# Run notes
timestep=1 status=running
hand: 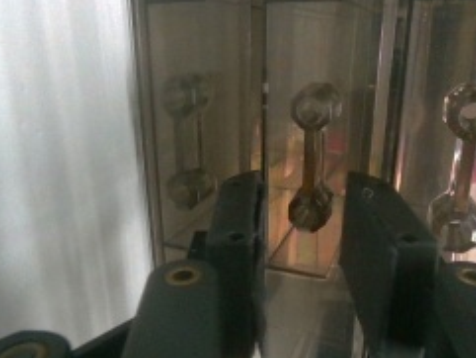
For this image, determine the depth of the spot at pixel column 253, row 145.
The camera's distance to the spot at pixel column 253, row 145 comes out to 9.8 cm.
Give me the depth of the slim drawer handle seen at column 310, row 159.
From the viewpoint of this photo, the slim drawer handle seen at column 310, row 159 is 9.2 cm away.
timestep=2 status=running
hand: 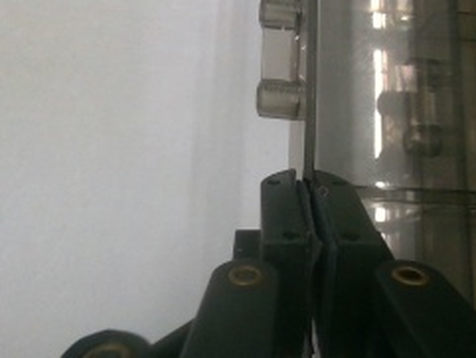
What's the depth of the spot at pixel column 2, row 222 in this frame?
Relative to the camera, the spot at pixel column 2, row 222 sits at a depth of 16.1 cm.
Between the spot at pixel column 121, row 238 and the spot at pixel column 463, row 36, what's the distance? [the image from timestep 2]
The actual distance between the spot at pixel column 121, row 238 and the spot at pixel column 463, row 36 is close to 15.9 cm.
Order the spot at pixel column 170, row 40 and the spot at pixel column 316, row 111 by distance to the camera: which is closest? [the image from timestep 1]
Of the spot at pixel column 316, row 111 and the spot at pixel column 170, row 40, the one nearer the lens is the spot at pixel column 316, row 111.
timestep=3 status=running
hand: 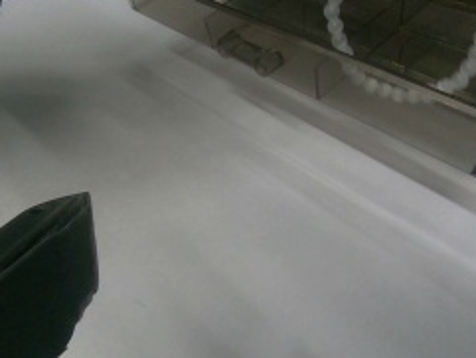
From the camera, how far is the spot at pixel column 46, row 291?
The spot at pixel column 46, row 291 has a depth from the camera of 7.1 cm.
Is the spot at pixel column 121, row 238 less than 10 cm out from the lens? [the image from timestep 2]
no
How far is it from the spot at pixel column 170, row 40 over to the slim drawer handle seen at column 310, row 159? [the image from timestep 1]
As the crow flies, the spot at pixel column 170, row 40 to the slim drawer handle seen at column 310, row 159 is 5.0 cm.
